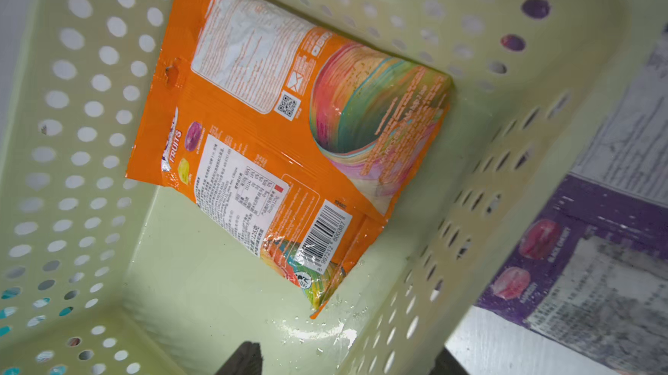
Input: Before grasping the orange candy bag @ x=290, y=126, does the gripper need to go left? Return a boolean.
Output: True
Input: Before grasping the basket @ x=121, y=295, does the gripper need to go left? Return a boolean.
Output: True
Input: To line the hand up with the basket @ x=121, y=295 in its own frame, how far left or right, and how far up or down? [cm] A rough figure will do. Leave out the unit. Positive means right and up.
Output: [-18, -9]
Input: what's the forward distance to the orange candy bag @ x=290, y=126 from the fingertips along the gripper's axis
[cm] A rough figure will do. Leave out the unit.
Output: 8
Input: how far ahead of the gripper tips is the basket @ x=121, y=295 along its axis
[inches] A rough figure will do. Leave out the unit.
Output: 4
